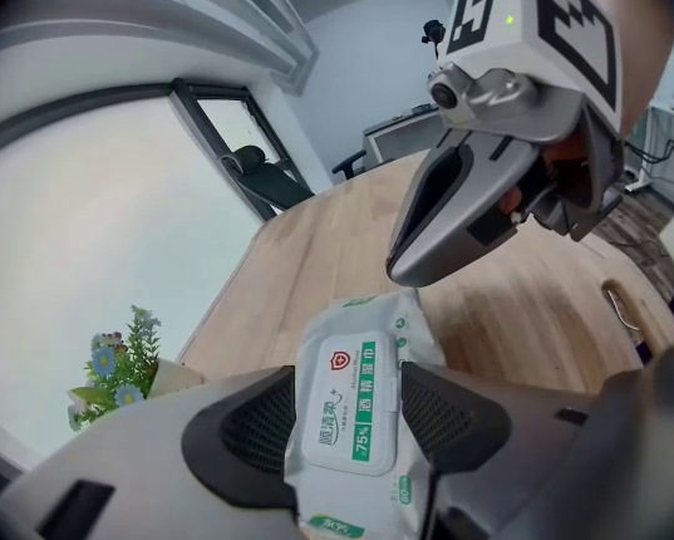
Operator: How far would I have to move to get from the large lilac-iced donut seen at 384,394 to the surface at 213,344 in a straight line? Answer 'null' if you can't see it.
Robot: null
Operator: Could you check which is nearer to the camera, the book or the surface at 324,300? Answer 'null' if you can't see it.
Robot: null
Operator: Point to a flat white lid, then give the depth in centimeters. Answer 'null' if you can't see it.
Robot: 353,401, 10.8 cm
